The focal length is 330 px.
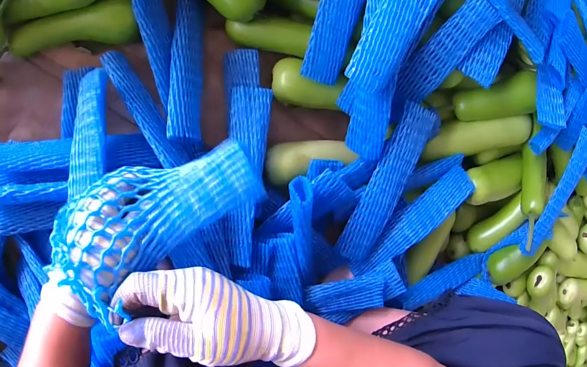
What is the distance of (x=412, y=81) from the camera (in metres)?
0.40

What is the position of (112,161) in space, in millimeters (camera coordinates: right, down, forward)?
(-213, -27, 342)

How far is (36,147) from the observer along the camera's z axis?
309 mm

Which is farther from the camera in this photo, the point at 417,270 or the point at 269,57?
the point at 417,270

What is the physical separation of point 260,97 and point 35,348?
38.7 cm

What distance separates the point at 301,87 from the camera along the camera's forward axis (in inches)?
17.63

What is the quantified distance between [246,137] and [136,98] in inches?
5.94

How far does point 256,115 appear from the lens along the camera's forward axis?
42.0 cm

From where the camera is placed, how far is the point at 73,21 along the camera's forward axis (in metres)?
0.33

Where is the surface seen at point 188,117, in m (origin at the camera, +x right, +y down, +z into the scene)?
(-0.128, -0.083, 0.383)

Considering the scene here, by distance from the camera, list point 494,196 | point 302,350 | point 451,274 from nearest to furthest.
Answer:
point 302,350, point 494,196, point 451,274

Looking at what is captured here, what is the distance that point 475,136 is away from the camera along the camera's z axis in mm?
463

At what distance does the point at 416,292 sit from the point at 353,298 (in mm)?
140

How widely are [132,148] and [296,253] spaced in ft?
0.84

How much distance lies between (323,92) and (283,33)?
10.1cm

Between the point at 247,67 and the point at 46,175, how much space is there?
0.31 m

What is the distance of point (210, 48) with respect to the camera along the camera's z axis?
441mm

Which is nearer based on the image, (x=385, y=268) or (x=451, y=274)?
(x=385, y=268)

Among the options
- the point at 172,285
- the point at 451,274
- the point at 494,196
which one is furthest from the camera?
the point at 451,274

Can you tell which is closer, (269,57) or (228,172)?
(228,172)

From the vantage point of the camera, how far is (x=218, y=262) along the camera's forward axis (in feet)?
1.32

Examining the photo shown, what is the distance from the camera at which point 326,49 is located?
1.301 ft

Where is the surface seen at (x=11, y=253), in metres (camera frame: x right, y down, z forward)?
(-0.397, 0.108, 0.330)
